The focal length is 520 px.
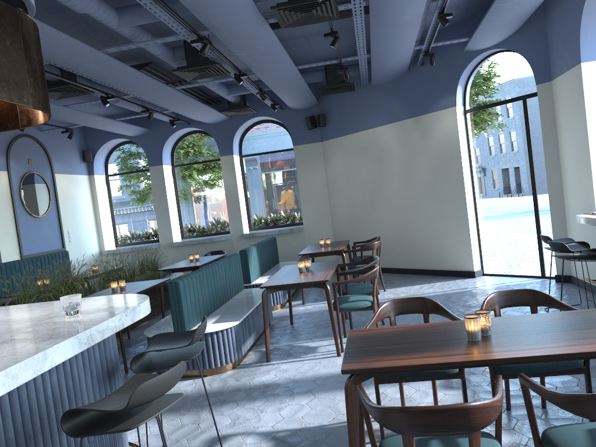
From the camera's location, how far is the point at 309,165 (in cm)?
1070

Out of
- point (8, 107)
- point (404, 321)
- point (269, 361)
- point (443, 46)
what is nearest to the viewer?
point (8, 107)

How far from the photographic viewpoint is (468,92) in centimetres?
799

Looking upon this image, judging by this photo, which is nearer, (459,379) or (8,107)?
(8,107)

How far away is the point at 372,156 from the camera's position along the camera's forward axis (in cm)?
952

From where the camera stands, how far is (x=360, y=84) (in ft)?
31.3

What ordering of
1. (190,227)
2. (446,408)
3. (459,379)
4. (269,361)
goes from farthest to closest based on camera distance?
(190,227)
(269,361)
(459,379)
(446,408)

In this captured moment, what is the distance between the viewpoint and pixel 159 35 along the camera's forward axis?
668 centimetres

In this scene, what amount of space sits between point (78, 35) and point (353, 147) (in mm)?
5257

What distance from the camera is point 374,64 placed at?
7779mm

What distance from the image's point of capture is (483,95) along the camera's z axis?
7788 mm

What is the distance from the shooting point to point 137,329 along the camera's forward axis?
748cm

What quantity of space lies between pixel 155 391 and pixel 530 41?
6.86 meters

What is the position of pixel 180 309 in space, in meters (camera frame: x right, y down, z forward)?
(-1.11, 0.81, 4.86)

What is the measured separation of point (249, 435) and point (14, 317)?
5.54 ft

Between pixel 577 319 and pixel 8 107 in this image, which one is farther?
pixel 8 107

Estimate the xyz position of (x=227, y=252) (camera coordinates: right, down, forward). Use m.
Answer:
(-1.52, 0.63, 11.09)

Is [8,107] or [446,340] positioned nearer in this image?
[446,340]

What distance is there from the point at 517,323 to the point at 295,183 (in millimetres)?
8713

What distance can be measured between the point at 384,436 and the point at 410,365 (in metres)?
1.11

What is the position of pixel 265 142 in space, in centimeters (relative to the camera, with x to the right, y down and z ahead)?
(-71, -178, 1132)

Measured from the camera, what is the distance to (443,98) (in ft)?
26.7

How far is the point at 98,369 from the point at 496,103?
6.78 meters
